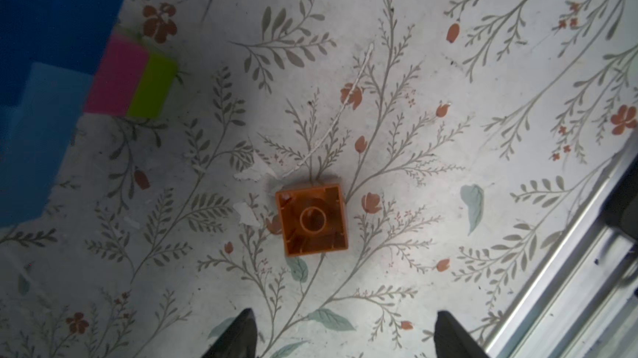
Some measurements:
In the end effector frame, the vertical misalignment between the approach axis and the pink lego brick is 3.4 inches up.
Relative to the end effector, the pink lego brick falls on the left.
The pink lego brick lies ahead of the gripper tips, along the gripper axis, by 2.1 inches.
